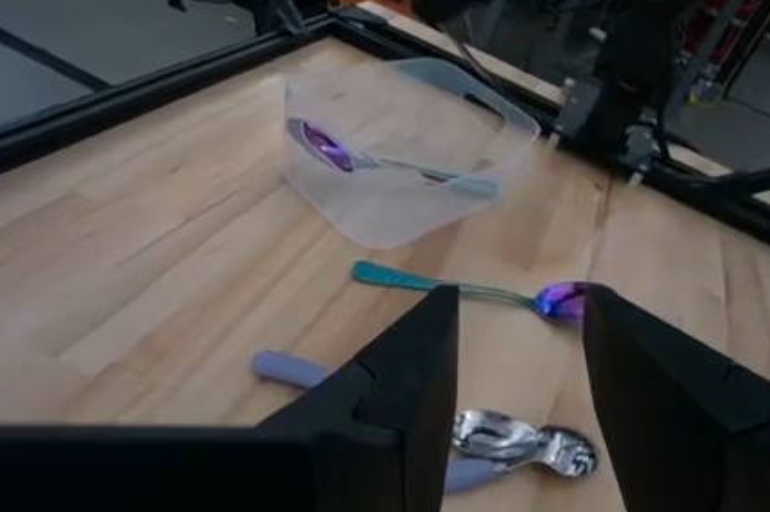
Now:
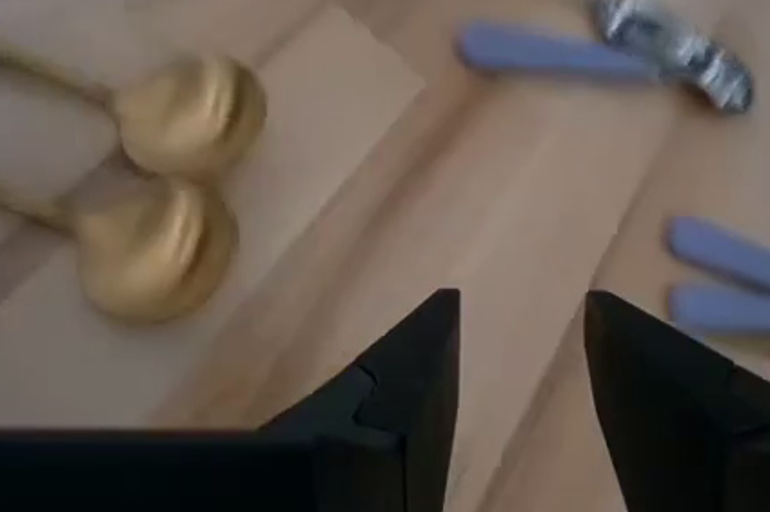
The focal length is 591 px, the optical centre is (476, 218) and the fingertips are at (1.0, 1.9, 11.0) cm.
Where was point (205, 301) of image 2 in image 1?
out of view
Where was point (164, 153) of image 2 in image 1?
out of view
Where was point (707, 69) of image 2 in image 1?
[549, 449]
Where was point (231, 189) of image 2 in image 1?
out of view
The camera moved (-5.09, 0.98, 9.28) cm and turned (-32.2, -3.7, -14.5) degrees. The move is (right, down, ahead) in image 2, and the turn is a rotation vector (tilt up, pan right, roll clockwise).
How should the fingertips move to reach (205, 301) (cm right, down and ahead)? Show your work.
Match in image 1: out of view, so can't triangulate
Estimated depth ≈ 15.6 cm
Right of the camera = (x − centre x) × depth ÷ focal length = (205 − 476) × 15.6 ÷ 591 = -7.2 cm
Down from the camera = (y − centre y) × depth ÷ focal length = (301 − 218) × 15.6 ÷ 591 = 2.2 cm
Offset = (right, down, depth) − fingertips = (-7.2, 2.2, 15.6) − (1.0, 1.9, 11.0) = (-8.2, 0.3, 4.6) cm
Between the fingers? no
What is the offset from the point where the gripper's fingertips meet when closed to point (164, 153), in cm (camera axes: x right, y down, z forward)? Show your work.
Match in image 1: out of view, so can't triangulate
Estimated depth ≈ 15.6 cm
Right of the camera = (x − centre x) × depth ÷ focal length = (164 − 476) × 15.6 ÷ 591 = -8.2 cm
Down from the camera = (y − centre y) × depth ÷ focal length = (153 − 218) × 15.6 ÷ 591 = -1.7 cm
Offset = (right, down, depth) − fingertips = (-8.2, -1.7, 15.6) − (1.0, 1.9, 11.0) = (-9.2, -3.6, 4.6) cm
Between the fingers? no
